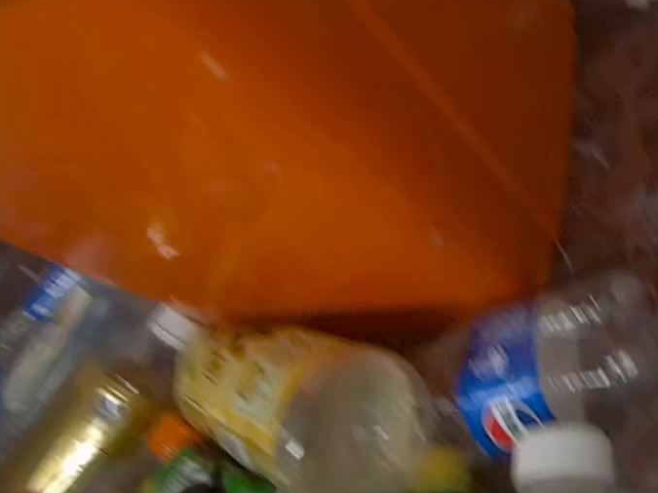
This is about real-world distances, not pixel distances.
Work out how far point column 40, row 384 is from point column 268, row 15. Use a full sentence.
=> The distance of point column 40, row 384 from point column 268, row 15 is about 35.8 centimeters.
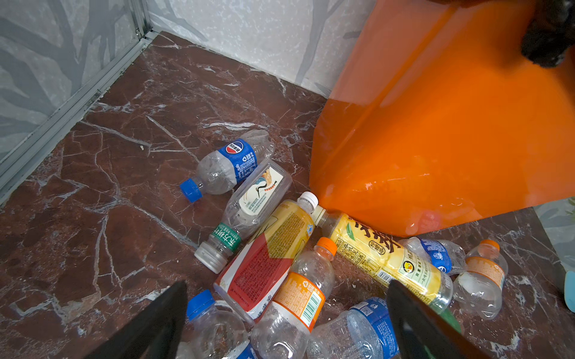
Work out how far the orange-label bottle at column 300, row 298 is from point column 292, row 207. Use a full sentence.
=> The distance of the orange-label bottle at column 300, row 298 from point column 292, row 207 is about 10.7 centimeters.
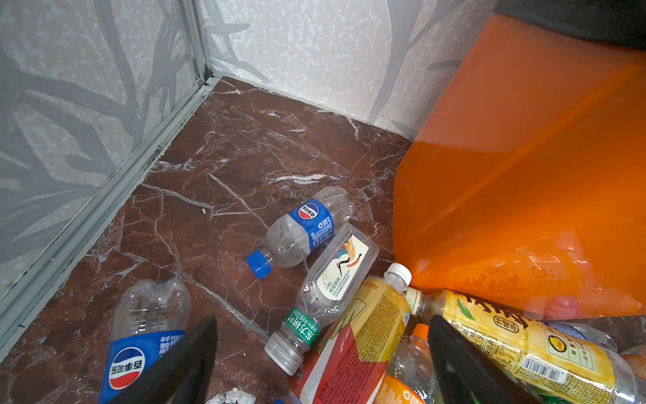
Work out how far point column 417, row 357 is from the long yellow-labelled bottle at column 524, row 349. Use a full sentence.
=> The distance of point column 417, row 357 from the long yellow-labelled bottle at column 524, row 349 is about 11.3 centimeters.
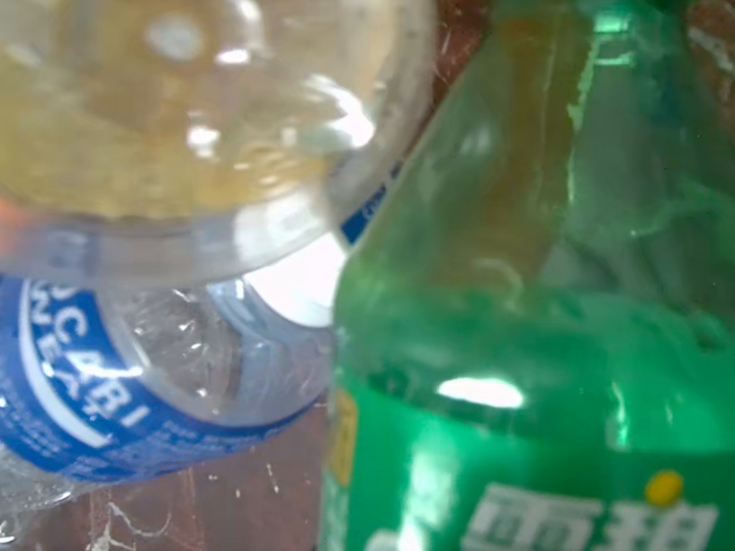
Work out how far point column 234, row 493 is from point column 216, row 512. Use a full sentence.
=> The distance of point column 234, row 493 from point column 216, row 512 is about 1.2 centimeters.
